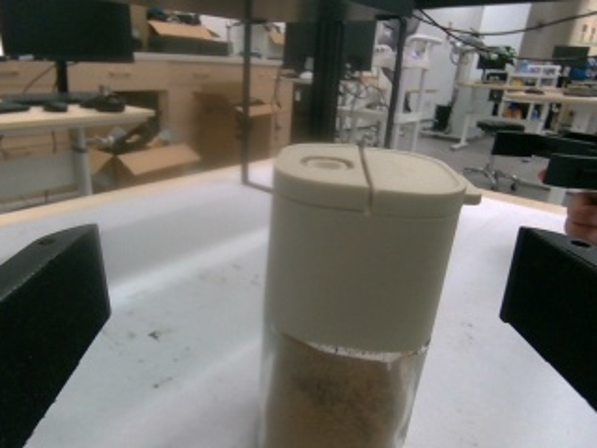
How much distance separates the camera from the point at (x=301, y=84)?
Approx. 2217 millimeters
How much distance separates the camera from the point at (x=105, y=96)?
Approx. 1398 millimeters
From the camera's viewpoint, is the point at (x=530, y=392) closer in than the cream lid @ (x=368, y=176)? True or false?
False
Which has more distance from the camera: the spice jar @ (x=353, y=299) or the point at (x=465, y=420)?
The point at (x=465, y=420)
